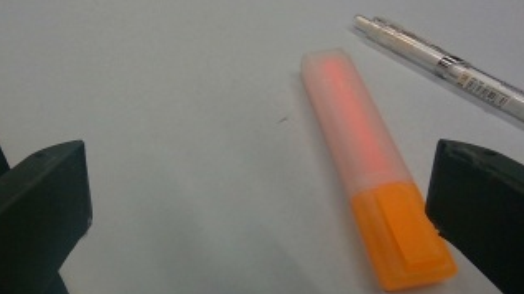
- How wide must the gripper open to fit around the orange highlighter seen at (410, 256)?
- approx. 2.7 cm
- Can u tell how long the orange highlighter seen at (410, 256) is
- approx. 11.6 cm
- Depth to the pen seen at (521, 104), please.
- approx. 17.0 cm
